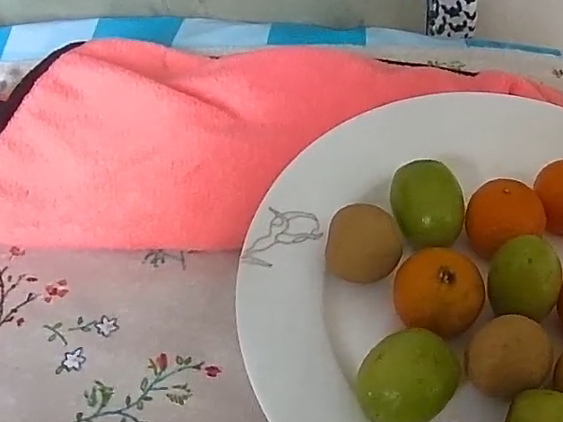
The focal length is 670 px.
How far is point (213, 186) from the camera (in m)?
0.268
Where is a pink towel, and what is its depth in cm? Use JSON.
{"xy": [123, 145], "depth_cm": 28.4}
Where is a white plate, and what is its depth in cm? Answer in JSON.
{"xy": [307, 327], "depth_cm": 23.1}
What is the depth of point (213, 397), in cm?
23.3
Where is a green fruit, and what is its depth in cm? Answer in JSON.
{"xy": [406, 380], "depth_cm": 19.5}
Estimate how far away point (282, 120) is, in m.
0.283
